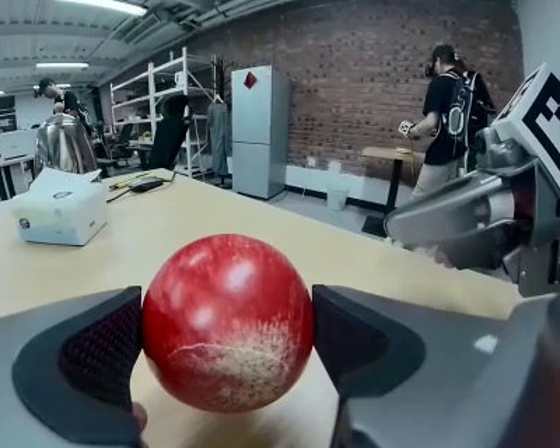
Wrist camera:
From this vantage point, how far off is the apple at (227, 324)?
approx. 0.063 metres
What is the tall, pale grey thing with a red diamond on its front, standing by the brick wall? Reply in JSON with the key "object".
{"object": "refrigerator"}
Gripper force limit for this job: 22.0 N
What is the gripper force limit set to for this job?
The gripper force limit is set to 22.0 N.
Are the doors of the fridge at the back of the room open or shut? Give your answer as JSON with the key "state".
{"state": "shut"}
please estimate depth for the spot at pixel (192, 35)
approx. 2.395 metres
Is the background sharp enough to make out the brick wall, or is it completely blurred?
Sharp enough to see the bricks
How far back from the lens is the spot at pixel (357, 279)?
approx. 0.256 metres
